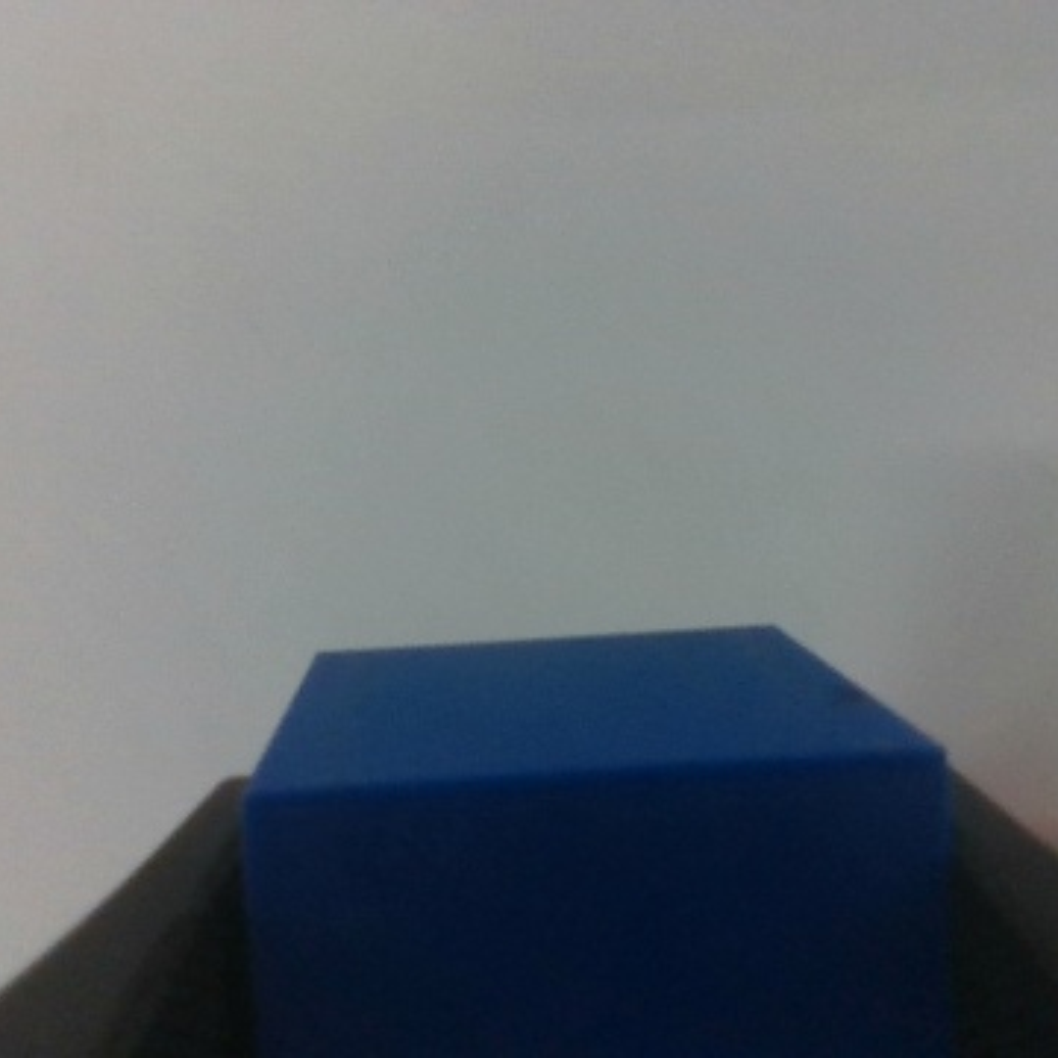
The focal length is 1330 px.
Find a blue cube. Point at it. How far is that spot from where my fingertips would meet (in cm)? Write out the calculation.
Where the fingertips would meet: at (592, 876), depth: about 11.9 cm
Blue cube: at (598, 836), depth: about 10.7 cm
Ahead = object depth - fingertip depth = 10.7 - 11.9 = -1.2 cm
Right of the fingertips: about 0.0 cm
Down from the fingertips: about -0.7 cm
Distance = sqrt(ahead^2 + right^2 + down^2) = sqrt((-1.2)^2 + 0.0^2 + (-0.7)^2) = 1.4 cm
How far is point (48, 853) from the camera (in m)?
0.33
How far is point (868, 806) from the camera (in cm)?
10.9
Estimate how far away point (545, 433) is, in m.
0.34
